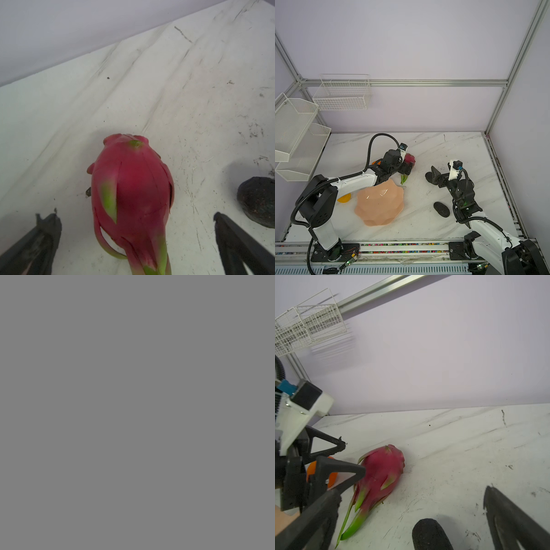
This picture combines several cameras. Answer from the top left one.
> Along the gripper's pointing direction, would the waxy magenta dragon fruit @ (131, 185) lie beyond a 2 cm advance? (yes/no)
Yes.
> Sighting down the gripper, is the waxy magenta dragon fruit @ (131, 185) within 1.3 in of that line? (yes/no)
Yes.
